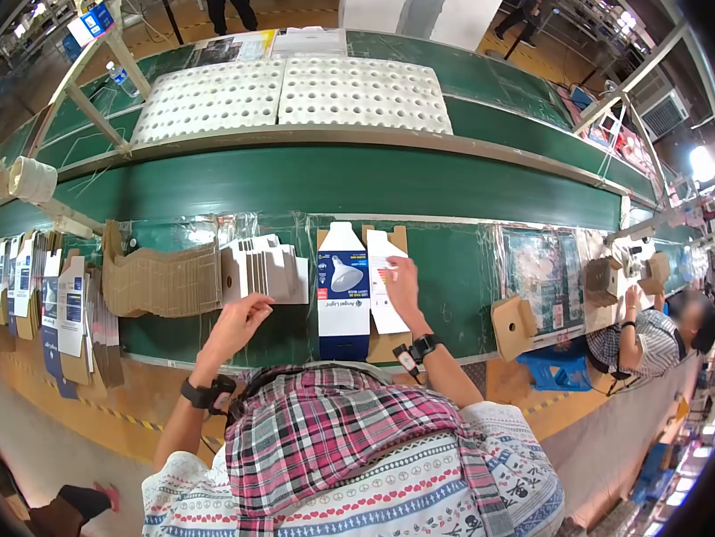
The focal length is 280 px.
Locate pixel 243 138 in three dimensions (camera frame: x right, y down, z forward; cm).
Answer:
(-31.1, -35.9, 65.6)

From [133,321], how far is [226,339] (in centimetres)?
50.4

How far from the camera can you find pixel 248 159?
0.672 m

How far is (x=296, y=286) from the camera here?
65.8cm

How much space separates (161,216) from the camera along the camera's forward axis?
0.636 metres

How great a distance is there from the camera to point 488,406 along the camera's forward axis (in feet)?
1.120

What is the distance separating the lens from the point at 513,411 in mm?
321

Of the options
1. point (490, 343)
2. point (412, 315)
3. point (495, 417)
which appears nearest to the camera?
point (495, 417)

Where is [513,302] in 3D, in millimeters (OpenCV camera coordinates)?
(455, 102, 708)

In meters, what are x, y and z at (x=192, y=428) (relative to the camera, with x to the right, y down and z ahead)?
(-0.233, 0.236, 0.295)

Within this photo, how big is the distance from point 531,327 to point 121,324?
48.08 inches

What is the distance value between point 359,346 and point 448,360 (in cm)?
24.6

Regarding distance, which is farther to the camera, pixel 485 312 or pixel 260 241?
pixel 485 312

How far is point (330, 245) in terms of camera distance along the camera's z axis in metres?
0.649

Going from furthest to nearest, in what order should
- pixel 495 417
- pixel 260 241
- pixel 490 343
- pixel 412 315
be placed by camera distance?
pixel 490 343 → pixel 260 241 → pixel 412 315 → pixel 495 417

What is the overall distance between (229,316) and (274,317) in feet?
0.918

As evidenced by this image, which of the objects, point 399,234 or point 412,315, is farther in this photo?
point 399,234

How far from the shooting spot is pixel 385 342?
0.667 m

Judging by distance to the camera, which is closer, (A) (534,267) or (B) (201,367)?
(B) (201,367)

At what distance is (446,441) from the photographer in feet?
0.683

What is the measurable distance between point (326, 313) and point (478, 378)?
1240 mm

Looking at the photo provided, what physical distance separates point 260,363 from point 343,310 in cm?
25.2

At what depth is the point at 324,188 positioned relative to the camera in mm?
708
